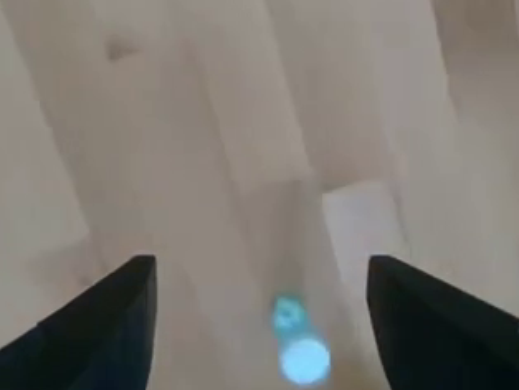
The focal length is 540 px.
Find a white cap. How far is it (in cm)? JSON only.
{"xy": [303, 354], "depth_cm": 36.0}
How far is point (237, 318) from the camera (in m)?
0.35
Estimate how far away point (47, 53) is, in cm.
31.0
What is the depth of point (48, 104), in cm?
31.7
